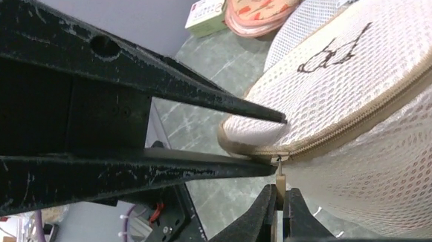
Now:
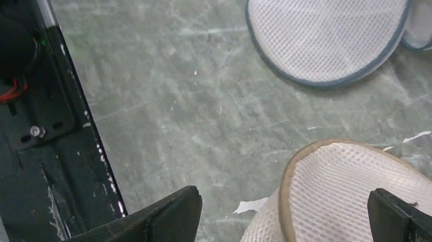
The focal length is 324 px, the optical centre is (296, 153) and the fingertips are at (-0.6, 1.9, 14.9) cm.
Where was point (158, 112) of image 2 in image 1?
[228, 188]
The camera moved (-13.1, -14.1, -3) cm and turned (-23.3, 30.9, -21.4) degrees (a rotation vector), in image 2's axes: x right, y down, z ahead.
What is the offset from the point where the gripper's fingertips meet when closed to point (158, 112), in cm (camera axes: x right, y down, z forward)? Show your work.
In image 1: (228, 188)
Lens distortion: small
Without the rotation = (228, 188) rotated by (23.3, -30.9, 21.4) degrees = (2, -43)
Shift in x = 2 - 158 = -156 px
Pixels from centre = 2 - 296 = -294 px
Depth = (focal length * move right - pixels from centre * move ahead) / shift = (324 * (-13.1) - (-294) * (-3)) / (-156) = (-4244.4 - 882) / (-156) = -5126.4 / (-156) = 32.9 cm
Right of the camera = (x - centre x) * depth / focal length = (158 - 296) * 32.9 / 324 = -14.0 cm
Down from the camera = (y - centre y) * depth / focal length = (112 - 153) * 32.9 / 324 = -4.2 cm
Offset = (right, down, depth) - fingertips = (-14.0, -4.2, 32.9) - (-0.6, 1.9, 14.9) = (-13.4, -6.1, 18.0) cm
If I closed now, would that point be between the fingertips? no
